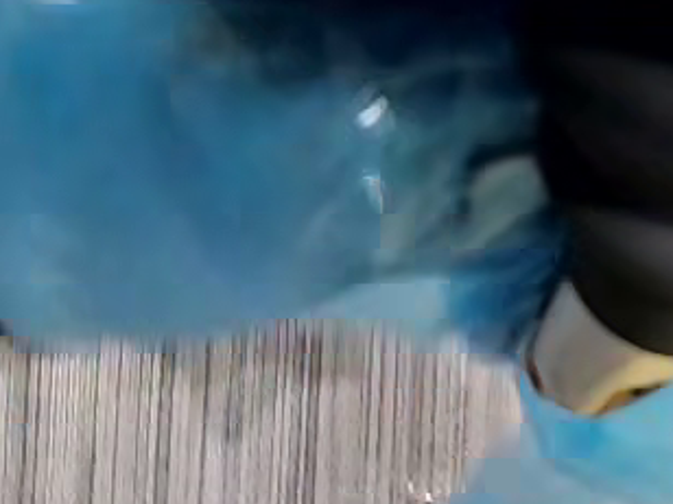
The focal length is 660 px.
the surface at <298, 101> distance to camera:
8.9 centimeters
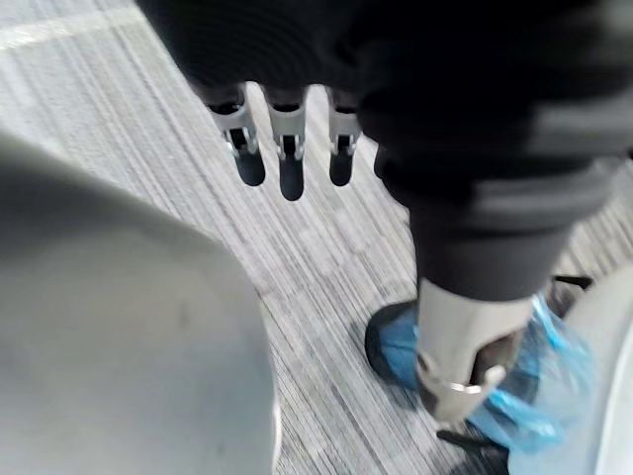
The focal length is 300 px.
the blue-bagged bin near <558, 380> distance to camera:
43.4 centimeters
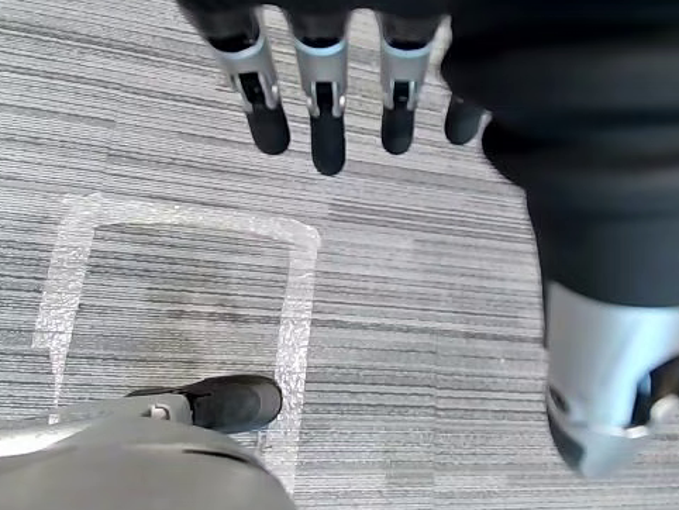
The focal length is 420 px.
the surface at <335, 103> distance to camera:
18.4 centimeters
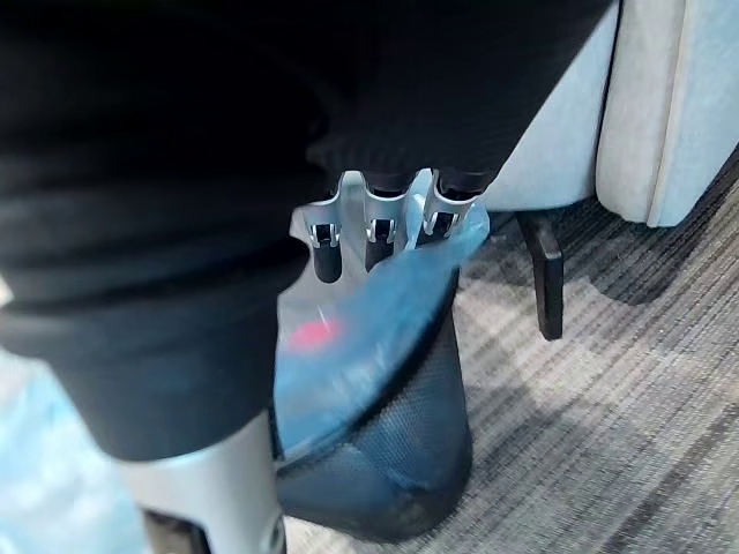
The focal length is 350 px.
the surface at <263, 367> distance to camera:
7.0 centimeters
